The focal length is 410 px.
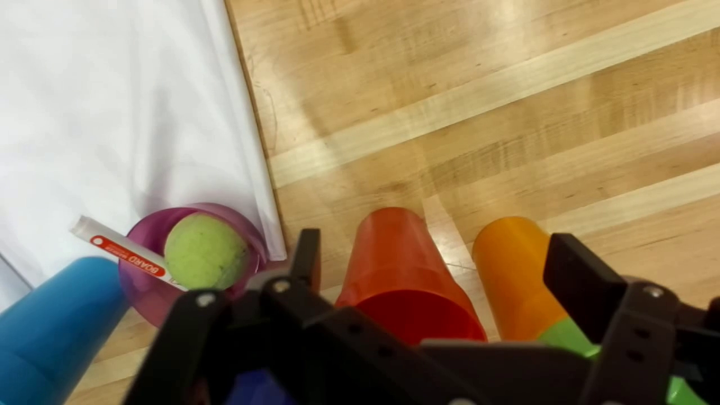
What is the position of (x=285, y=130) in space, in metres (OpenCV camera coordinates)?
(-0.061, -0.059, 0.335)

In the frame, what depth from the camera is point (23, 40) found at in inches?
12.47

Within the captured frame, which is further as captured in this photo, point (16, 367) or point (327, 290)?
point (327, 290)

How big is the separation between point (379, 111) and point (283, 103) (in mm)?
77

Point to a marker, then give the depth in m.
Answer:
(127, 250), 0.305 m

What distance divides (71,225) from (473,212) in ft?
1.155

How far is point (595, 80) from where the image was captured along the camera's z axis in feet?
1.029

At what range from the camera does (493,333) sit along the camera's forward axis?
385 millimetres

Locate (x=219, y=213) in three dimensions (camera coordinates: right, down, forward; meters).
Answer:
(-0.109, 0.009, 0.320)

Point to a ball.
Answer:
(205, 251)

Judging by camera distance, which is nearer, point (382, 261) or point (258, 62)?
point (382, 261)

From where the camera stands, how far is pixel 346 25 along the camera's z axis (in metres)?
0.310

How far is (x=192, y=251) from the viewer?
29.7 centimetres

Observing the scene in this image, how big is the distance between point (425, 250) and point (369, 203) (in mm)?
90

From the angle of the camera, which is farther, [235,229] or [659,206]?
[659,206]

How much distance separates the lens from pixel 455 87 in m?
0.321

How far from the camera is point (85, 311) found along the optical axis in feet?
1.056

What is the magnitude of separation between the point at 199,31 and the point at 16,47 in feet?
0.469

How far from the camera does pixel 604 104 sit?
319 mm
